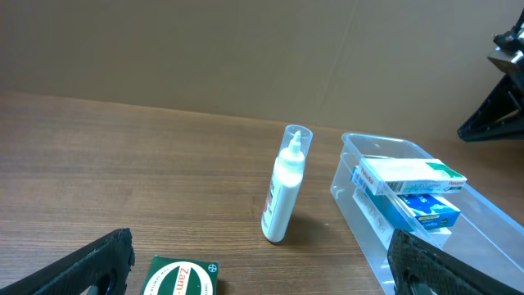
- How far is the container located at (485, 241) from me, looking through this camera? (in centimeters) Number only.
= 31.0
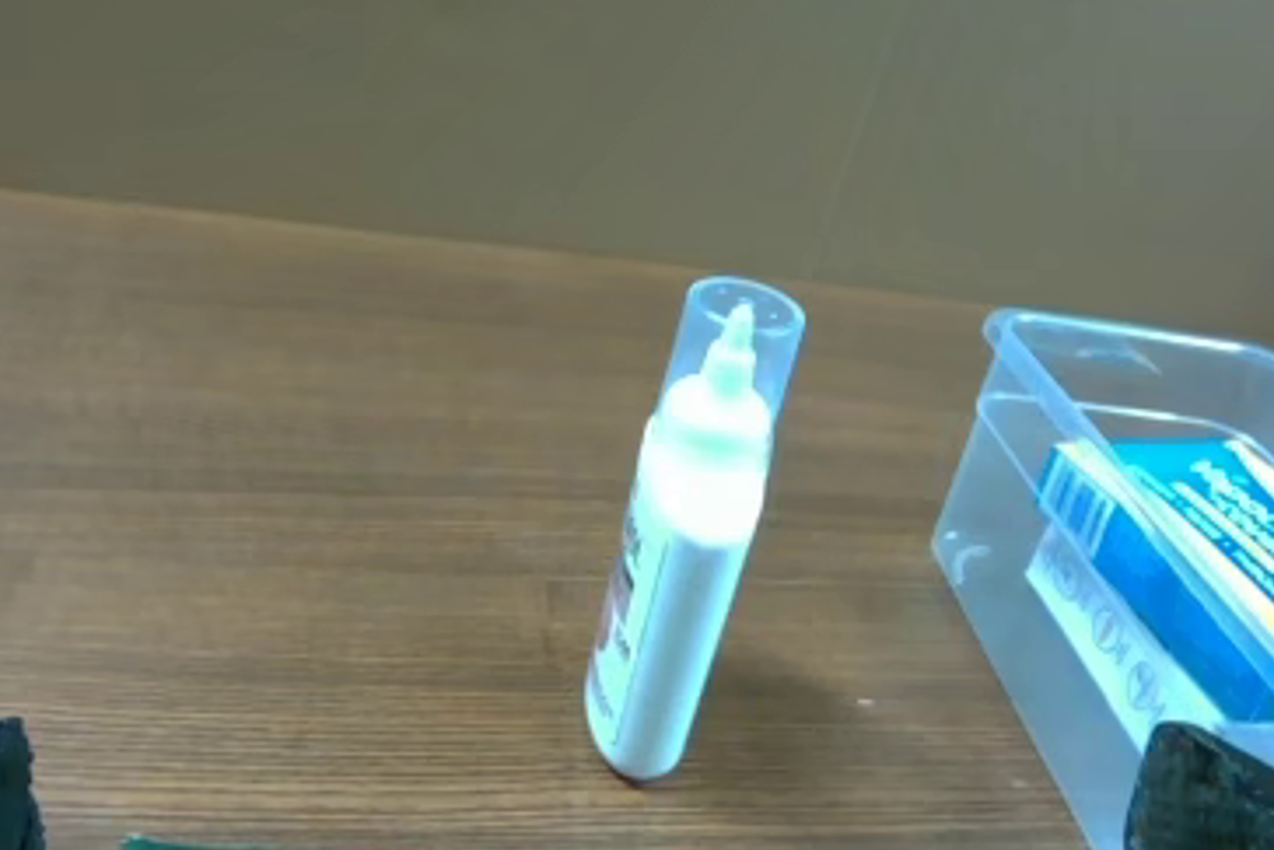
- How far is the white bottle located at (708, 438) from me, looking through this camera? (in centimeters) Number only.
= 27.5
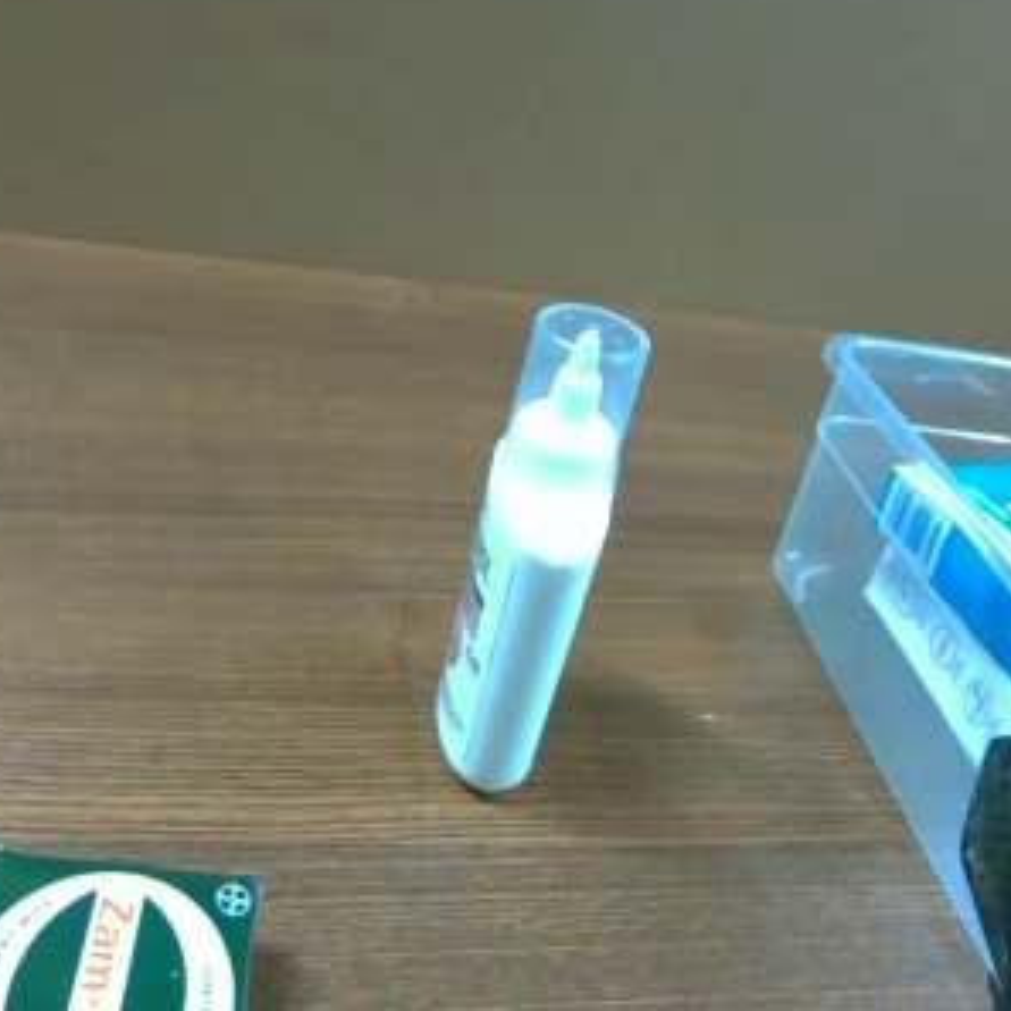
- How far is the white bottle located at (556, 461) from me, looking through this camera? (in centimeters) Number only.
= 27.5
